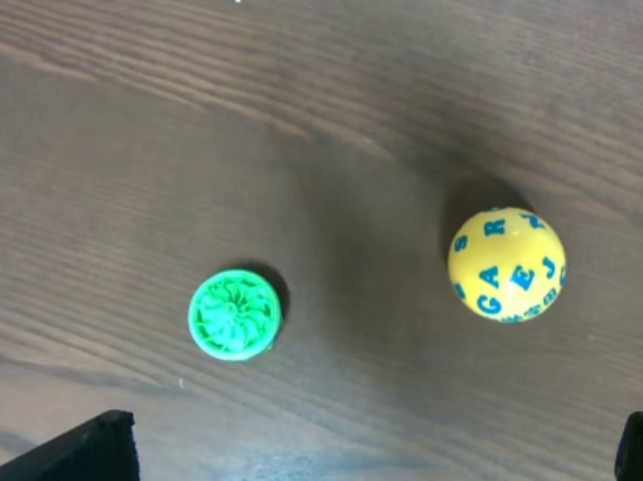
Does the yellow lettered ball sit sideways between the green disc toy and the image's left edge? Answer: no
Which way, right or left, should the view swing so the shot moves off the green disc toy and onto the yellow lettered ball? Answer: right
